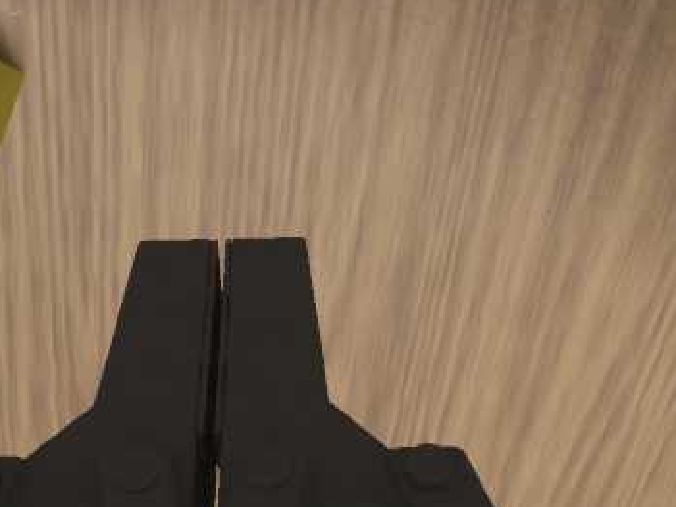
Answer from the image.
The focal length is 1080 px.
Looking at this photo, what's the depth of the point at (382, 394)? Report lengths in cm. Somewhere near 27.7 cm.
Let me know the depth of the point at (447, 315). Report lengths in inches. The depth is 10.3 in.
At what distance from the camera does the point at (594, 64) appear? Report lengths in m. Approximately 0.222 m.
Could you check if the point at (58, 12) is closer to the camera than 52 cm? yep
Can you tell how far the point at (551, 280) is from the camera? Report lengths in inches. I'd estimate 10.1 in.
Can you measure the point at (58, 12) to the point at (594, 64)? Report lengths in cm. I get 10.9 cm.
